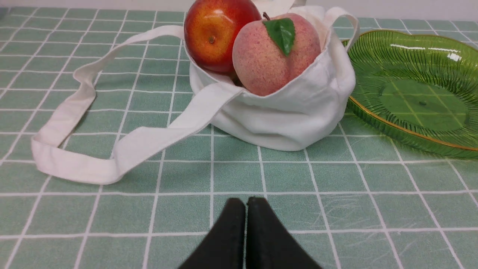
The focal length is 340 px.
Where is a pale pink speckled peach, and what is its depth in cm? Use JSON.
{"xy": [266, 68], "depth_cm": 26.6}
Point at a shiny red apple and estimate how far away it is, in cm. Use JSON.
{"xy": [216, 17], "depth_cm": 30.8}
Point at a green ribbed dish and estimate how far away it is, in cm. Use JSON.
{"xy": [413, 98], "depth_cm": 42.7}
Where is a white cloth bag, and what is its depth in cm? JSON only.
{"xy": [282, 120], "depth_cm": 30.1}
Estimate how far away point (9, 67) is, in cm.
41.9
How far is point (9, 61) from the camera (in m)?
0.431
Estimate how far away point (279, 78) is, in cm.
26.9
